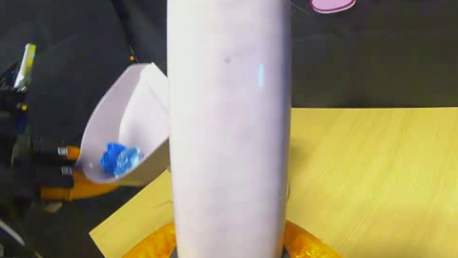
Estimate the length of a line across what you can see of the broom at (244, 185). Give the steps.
True size ≈ 3.6 cm
Edge pixels: (172, 185), (286, 185)
Size in the image = 286 - 172 = 114 px
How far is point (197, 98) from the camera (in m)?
0.09
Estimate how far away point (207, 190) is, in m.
0.09
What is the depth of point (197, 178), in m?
0.09
